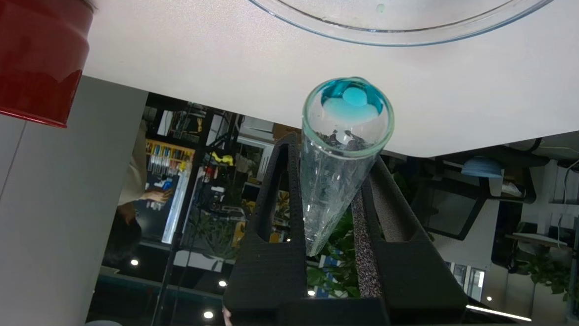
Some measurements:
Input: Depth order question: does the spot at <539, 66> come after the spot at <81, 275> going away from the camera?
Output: no
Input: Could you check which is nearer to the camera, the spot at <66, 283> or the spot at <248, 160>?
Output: spot at <66, 283>
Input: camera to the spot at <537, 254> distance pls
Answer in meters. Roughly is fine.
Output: 2.6
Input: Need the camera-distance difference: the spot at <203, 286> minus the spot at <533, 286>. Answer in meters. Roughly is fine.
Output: 0.6
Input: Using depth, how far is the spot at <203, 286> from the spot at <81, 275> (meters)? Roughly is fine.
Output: 2.7
